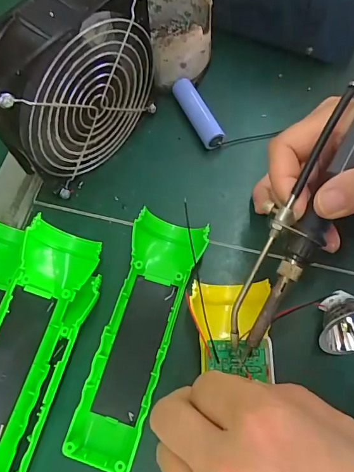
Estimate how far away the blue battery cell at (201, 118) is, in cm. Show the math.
Endpoints: (177, 79), (218, 147)
Actual size ≈ 6.6 cm
Size in the image = √((218 - 177)² + (147 - 79)²) = 79 px
Focal length ≈ 380 px
Distance = focal length · actual size / size in the image = 380 · 6.6 / 79 = 31.7 cm
